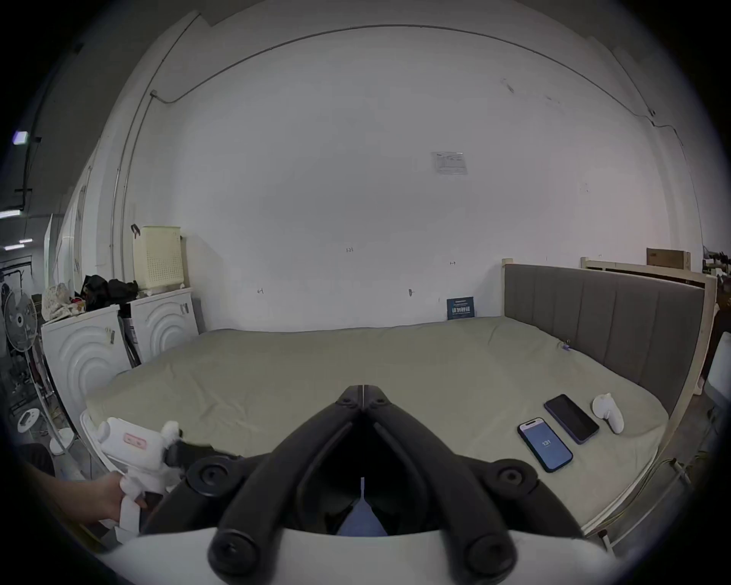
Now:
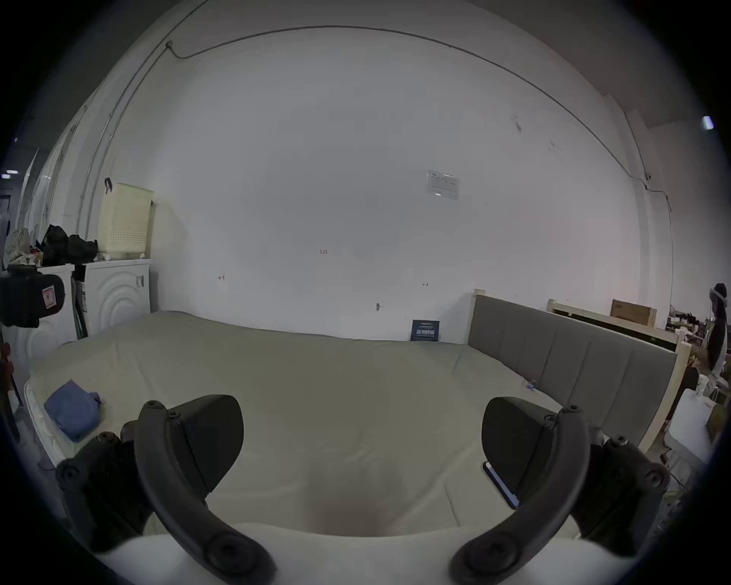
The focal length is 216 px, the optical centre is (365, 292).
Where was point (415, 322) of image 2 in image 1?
[449, 301]
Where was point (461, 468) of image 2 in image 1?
[494, 433]
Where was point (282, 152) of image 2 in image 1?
[291, 167]
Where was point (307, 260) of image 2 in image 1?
[336, 261]
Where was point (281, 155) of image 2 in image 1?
[290, 170]
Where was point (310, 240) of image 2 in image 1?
[335, 241]
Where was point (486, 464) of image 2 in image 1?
[520, 426]
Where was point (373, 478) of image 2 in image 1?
hidden
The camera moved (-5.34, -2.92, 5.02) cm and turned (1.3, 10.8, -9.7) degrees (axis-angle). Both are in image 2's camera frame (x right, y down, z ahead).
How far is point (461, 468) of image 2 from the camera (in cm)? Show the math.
Match in image 1: (494, 433)
Lens distortion: too large to triangulate
Depth ≈ 33.7 cm
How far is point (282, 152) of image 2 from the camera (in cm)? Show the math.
Match in image 1: (291, 167)
Lens distortion: too large to triangulate
Depth ≈ 107.6 cm
